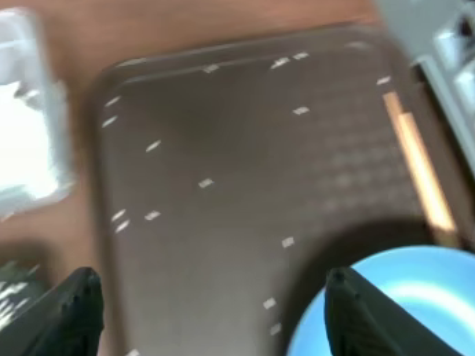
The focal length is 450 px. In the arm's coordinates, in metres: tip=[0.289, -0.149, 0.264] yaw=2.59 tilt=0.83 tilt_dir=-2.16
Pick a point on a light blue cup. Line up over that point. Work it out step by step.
Light blue cup: at (470, 301)
Where the gripper would land: (196, 301)
Error right in the picture ~ 0.205 m
Error up in the picture ~ 0.001 m
Picture right, in the arm's axes = (cos(yaw), sin(yaw)) = (cos(2.59), sin(2.59)) = (-0.852, 0.524)
Picture up, in the arm's axes = (-sin(yaw), cos(yaw)) = (-0.524, -0.852)
Move = error right * picture right + error up * picture up = 0.205 * (-0.852, 0.524) + 0.001 * (-0.524, -0.852) = (-0.175, 0.107) m
Target = tip + move = (0.289, -0.149) + (-0.175, 0.107) = (0.114, -0.042) m
Distance to move = sqrt((-0.175)**2 + 0.107**2) = 0.205 m
Lined up before moving (within 0.02 m)? 0.205 >= 0.02, so no
